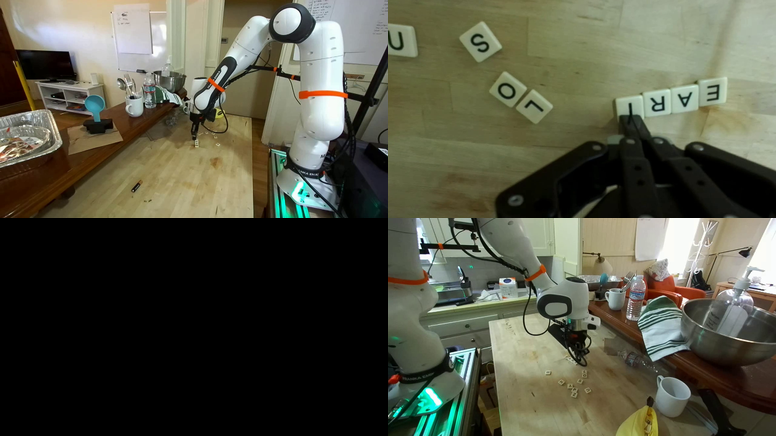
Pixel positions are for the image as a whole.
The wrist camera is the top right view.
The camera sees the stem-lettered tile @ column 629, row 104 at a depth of 7 inches.
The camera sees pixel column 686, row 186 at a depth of 3 inches.
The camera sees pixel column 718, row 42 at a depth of 6 inches.
